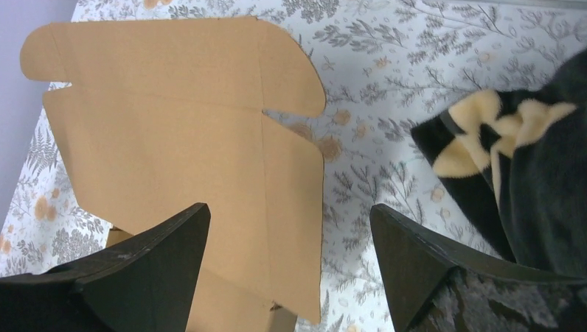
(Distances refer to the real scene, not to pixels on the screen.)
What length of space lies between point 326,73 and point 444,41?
0.410ft

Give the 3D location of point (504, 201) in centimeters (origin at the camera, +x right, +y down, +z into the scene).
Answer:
(16.3, 2.7, 24.5)

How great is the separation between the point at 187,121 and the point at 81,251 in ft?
1.40

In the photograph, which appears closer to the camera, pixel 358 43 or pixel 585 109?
pixel 585 109

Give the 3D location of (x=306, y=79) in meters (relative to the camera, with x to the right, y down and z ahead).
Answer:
(0.007, -0.049, 0.184)

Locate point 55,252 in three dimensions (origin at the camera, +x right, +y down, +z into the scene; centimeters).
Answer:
(-43.3, 15.7, 56.9)

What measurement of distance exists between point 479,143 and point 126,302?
27.7 centimetres

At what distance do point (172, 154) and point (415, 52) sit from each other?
260 mm

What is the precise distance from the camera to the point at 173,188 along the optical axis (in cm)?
30.7

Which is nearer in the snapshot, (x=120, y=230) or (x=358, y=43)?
(x=358, y=43)

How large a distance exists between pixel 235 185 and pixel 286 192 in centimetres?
5.3

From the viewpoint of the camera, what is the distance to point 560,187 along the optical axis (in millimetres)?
195

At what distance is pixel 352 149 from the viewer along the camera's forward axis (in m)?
0.34

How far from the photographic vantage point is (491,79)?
0.29 metres

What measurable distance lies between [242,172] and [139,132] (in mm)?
123

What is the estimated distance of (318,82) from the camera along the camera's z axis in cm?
17.9

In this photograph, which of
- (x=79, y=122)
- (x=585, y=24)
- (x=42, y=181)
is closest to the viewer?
(x=585, y=24)

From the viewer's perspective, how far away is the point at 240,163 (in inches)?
9.79

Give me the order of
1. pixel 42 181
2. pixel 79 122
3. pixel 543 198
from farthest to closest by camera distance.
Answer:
1. pixel 42 181
2. pixel 79 122
3. pixel 543 198

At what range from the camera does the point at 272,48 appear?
0.19 m

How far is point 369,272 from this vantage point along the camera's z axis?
0.32 metres

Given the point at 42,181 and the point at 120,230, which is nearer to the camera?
the point at 120,230

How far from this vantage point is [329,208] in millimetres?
346
